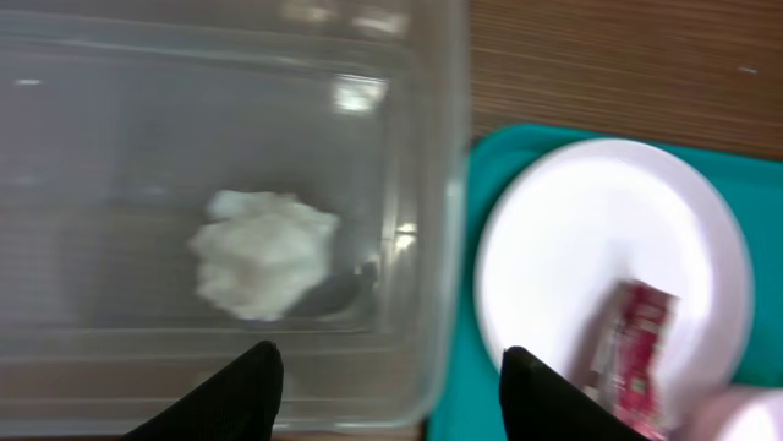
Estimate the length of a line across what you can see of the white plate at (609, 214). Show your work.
Physical span ≈ 18.4 cm
Edges: (486, 227), (749, 314)
Span in pixels = √((749 - 486)² + (314 - 227)²) = 277 px
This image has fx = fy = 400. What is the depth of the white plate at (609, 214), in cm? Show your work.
Distance = focal length × physical span / span in pixels = 400 × 18.4 / 277 = 26.6 cm
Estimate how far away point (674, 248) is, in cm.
27.6
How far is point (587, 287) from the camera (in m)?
0.267
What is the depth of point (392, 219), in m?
0.252
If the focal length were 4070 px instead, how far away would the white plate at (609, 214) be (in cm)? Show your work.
Distance = focal length × physical span / span in pixels = 4070 × 18.4 / 277 = 270.4 cm
